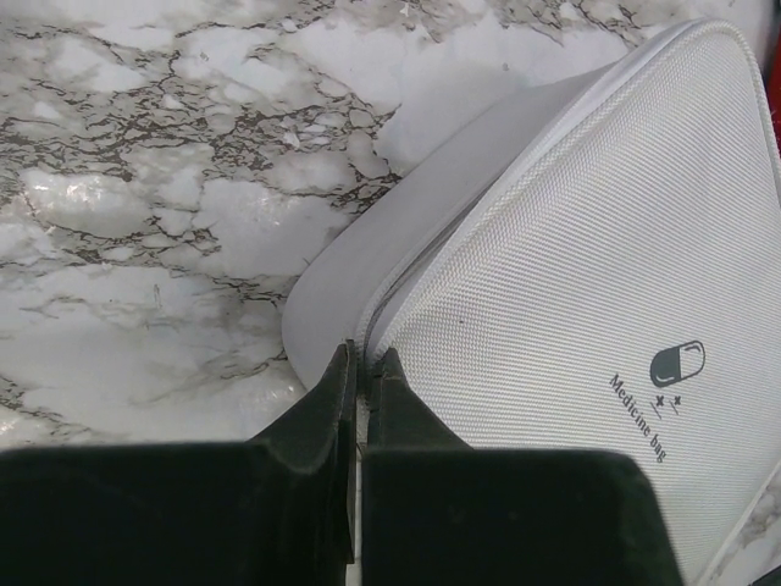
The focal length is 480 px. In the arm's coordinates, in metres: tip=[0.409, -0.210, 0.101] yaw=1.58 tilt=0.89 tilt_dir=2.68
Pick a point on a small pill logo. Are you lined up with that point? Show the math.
Small pill logo: pixel (679, 363)
Spot straight below the gripper: (332, 340)
Error right in the picture ≈ 0.148 m
Error up in the picture ≈ -0.017 m
Picture right, in the arm's axes = (cos(yaw), sin(yaw)) = (cos(1.58), sin(1.58)) = (-0.009, 1.000)
Picture up, in the arm's axes = (-sin(yaw), cos(yaw)) = (-1.000, -0.009)
Move = error right × picture right + error up × picture up = 0.148 × (-0.009, 1.000) + (-0.017) × (-1.000, -0.009) = (0.016, 0.148) m
New position = tip + move = (0.409, -0.210) + (0.016, 0.148) = (0.425, -0.062) m
Distance to move = √(0.016² + 0.148²) = 0.149 m
Lined up (within 0.02 m)? 0.149 ≥ 0.02, so no
